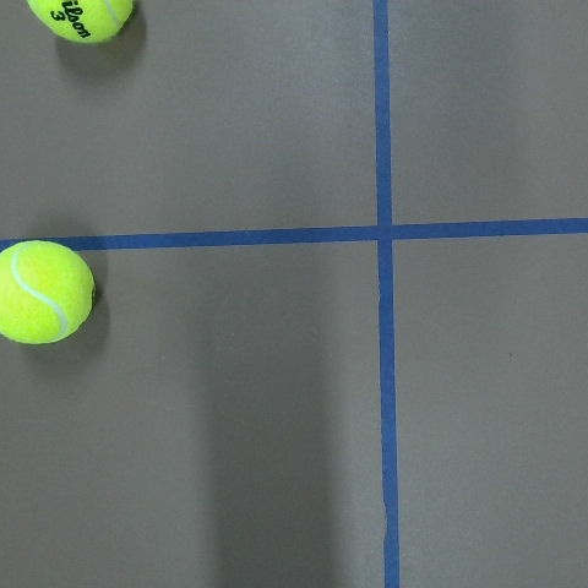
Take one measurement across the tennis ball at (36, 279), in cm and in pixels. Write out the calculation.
Actual size: about 6.5 cm
Edges: (36, 240), (36, 343)
Size in pixels = 343 - 240 = 103 px
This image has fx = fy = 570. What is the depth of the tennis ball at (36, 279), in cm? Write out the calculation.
Depth = focal length * actual size / size in pixels = 570 * 6.5 / 103 = 36.0 cm
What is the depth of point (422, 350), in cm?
38.2
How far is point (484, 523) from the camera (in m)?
0.38
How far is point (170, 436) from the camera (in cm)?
39.7
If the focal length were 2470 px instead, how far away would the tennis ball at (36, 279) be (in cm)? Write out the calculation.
Depth = focal length * actual size / size in pixels = 2470 * 6.5 / 103 = 155.9 cm
